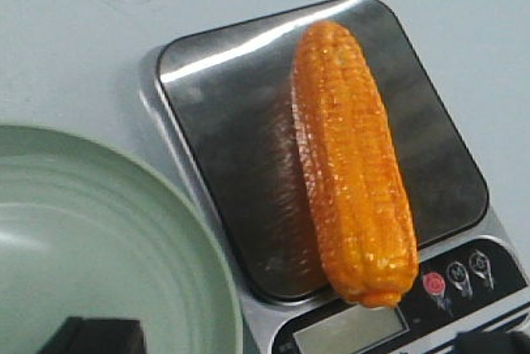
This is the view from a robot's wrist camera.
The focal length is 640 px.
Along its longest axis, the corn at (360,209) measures 13.3 cm.
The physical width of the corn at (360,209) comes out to 4.1 cm.
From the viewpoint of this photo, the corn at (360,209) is 26.4 cm away.
